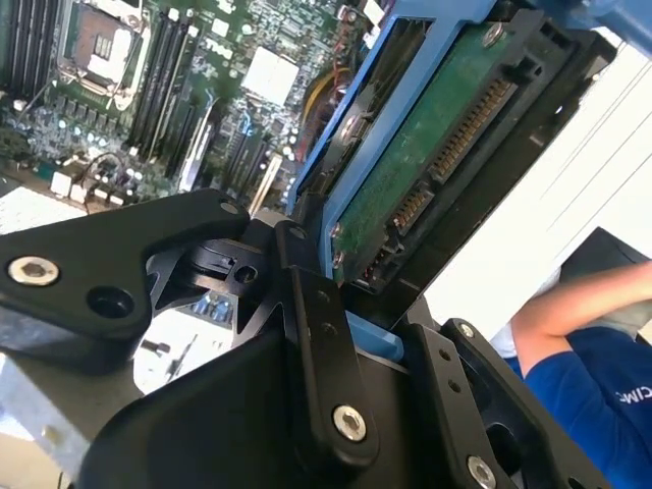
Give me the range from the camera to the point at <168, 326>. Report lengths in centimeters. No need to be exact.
It's roughly 58 cm from the lens.

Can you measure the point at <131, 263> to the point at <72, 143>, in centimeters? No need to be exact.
Roughly 45 cm.

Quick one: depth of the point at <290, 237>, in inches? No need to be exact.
It's roughly 5 in from the lens.

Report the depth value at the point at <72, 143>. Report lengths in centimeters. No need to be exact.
About 44 cm.

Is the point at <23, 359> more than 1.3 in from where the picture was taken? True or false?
true

